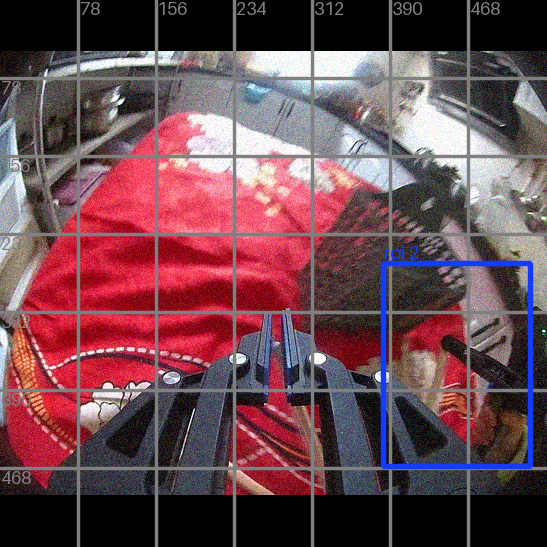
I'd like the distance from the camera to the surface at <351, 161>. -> 110.8 centimetres, roughly.
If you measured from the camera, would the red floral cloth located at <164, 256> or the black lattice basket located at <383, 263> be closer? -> The black lattice basket is nearer the lens.
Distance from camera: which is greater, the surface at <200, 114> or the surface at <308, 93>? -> That would be the surface at <308, 93>.
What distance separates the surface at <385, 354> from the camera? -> 20.6 centimetres or so.
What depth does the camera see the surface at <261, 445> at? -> Close to 11.5 centimetres.
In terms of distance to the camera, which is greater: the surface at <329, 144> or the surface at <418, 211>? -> The surface at <329, 144> is further.
